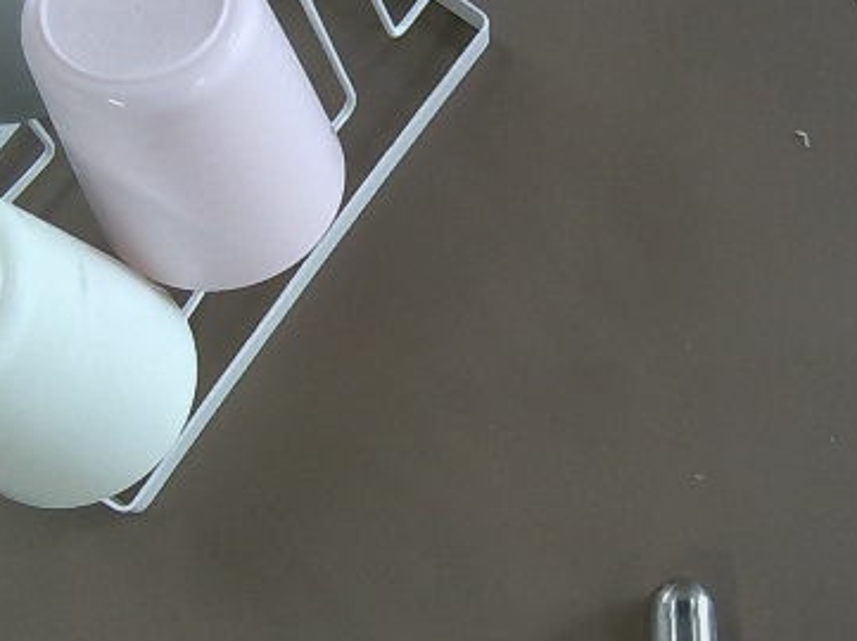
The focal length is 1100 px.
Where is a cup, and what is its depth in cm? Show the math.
Location: (202, 148)
Edge pixels: (73, 158), (289, 50)
Apparent span = √((289 - 73)² + (158 - 50)²) = 241 px
Real span ≈ 6.2 cm
Depth = focal length · real span / apparent span = 1100 · 6.2 / 241 = 28.3 cm
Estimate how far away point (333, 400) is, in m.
0.413
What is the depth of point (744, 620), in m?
0.401
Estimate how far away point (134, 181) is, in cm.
28.3
